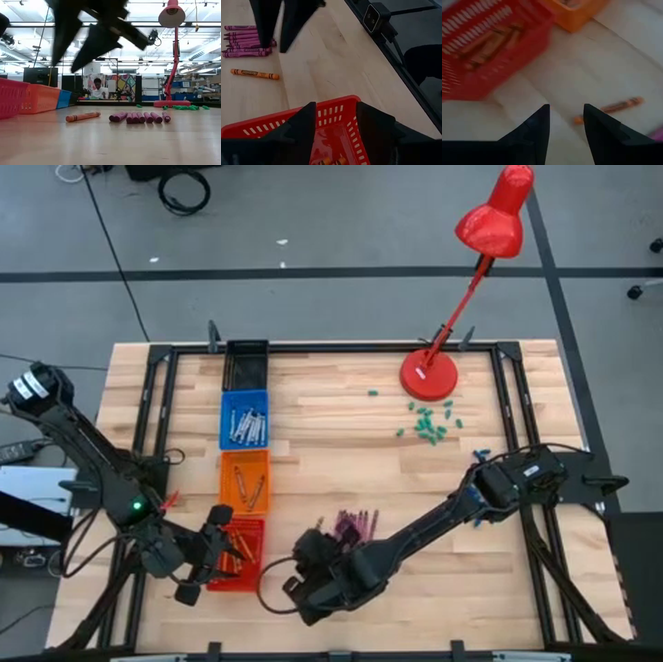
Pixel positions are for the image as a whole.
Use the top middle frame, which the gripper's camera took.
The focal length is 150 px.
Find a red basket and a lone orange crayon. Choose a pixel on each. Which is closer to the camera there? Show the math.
Red basket: at (328, 114), depth ≈ 19.1 cm
Lone orange crayon: at (255, 74), depth ≈ 25.4 cm
Compare the depths: 19.1 < 25.4
Answer: red basket
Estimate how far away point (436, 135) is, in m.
0.21
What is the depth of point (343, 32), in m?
0.33
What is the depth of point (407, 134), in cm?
6.1
